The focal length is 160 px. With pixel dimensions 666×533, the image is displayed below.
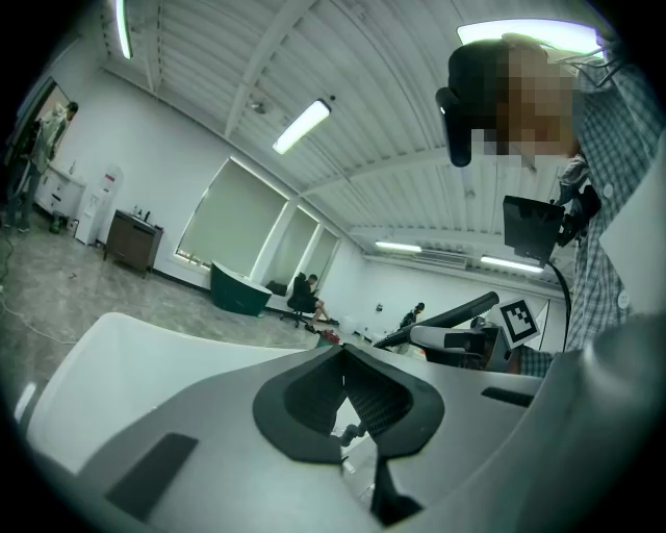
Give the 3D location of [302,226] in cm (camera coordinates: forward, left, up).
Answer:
(386.2, 90.3, 98.8)

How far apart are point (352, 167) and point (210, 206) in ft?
9.11

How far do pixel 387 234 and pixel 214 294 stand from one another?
3718 millimetres

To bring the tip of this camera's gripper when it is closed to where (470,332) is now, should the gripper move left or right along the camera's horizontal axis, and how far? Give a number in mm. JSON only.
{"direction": "right", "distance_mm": 187}

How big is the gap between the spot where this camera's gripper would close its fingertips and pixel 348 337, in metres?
4.42

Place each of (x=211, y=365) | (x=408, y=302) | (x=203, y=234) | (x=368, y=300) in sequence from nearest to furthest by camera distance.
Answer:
(x=211, y=365)
(x=203, y=234)
(x=408, y=302)
(x=368, y=300)

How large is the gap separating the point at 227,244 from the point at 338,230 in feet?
9.60

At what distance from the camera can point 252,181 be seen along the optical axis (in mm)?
2902

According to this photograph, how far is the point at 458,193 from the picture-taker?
185.0 cm

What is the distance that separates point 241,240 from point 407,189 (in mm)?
3338

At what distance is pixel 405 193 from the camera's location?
2.40m

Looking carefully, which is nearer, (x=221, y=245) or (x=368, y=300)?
(x=221, y=245)

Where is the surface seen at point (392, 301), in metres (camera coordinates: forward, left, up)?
(4.336, -1.588, -1.047)

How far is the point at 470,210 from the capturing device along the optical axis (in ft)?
6.59

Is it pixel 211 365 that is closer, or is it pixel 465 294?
pixel 211 365

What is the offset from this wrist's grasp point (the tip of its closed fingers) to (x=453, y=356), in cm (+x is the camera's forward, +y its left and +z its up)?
(7.5, -16.5, -8.4)

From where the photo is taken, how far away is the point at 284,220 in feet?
11.58

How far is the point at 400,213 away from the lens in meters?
2.99

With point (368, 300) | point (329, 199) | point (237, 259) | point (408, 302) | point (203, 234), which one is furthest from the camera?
point (368, 300)

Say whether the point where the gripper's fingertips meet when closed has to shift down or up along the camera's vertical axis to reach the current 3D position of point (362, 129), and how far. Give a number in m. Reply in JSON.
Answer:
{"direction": "up", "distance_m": 1.755}

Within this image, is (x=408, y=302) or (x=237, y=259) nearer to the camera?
(x=237, y=259)

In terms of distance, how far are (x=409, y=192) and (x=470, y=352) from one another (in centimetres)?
272.5

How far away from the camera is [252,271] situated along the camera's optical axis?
3257 millimetres

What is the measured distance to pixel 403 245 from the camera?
350.2 cm

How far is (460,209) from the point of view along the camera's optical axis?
2108mm

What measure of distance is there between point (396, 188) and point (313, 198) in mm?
1948

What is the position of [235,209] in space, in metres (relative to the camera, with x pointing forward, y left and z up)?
(2.813, 2.113, 1.151)
